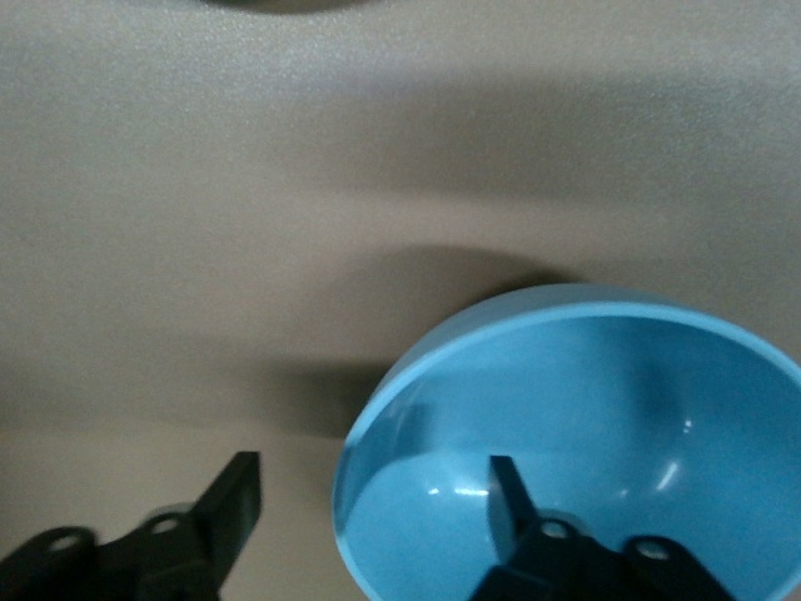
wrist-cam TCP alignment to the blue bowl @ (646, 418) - right 0.10 m, then up 0.02 m
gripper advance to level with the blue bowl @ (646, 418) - 0.01 m
